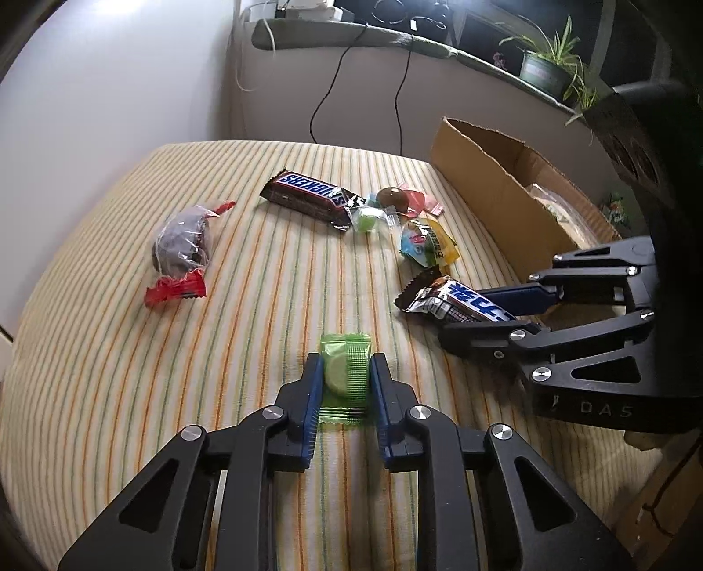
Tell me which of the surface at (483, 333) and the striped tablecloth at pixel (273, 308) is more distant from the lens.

The striped tablecloth at pixel (273, 308)

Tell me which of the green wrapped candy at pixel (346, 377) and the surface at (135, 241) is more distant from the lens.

The surface at (135, 241)

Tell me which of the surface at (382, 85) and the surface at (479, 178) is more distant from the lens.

The surface at (382, 85)

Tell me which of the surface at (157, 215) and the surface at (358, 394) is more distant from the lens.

The surface at (157, 215)

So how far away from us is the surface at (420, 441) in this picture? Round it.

3 in

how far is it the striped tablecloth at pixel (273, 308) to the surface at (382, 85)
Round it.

22 in

